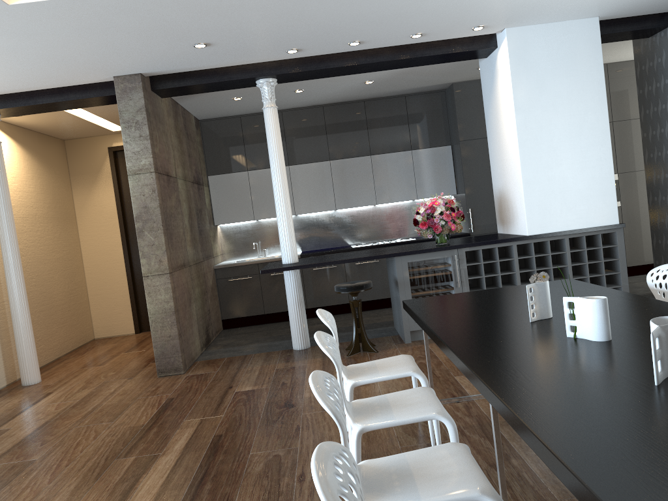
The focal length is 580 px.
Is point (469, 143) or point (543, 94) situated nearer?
point (543, 94)

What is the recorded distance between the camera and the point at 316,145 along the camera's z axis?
8.38 m

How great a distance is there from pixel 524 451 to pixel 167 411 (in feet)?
9.23

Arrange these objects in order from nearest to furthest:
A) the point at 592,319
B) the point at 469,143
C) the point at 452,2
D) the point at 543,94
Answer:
the point at 592,319 < the point at 452,2 < the point at 543,94 < the point at 469,143

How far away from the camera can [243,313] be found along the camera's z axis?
26.5ft

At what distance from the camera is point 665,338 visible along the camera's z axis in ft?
6.05

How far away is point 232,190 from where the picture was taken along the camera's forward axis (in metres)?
8.38

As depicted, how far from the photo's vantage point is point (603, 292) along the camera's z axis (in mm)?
3400

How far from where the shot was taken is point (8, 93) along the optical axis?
19.4ft

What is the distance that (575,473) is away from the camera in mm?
1303

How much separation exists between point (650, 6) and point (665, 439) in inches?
217

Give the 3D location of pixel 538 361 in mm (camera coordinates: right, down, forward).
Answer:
(774, 421, 2190)

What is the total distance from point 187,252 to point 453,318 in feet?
13.6

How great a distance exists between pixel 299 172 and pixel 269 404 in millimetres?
4548

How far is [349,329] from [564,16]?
4.05 meters

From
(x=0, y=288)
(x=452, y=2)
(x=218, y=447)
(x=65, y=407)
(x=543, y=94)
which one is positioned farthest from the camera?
(x=0, y=288)

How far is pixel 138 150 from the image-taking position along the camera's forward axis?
18.6ft

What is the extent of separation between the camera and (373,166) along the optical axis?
841cm

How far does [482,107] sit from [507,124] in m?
2.10

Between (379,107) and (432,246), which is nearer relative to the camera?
(432,246)

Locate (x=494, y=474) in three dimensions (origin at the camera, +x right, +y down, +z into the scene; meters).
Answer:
(0.80, 1.12, 2.88)

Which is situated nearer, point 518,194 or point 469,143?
point 518,194

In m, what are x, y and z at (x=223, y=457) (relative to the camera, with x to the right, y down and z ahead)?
(-0.68, 1.27, 3.54)
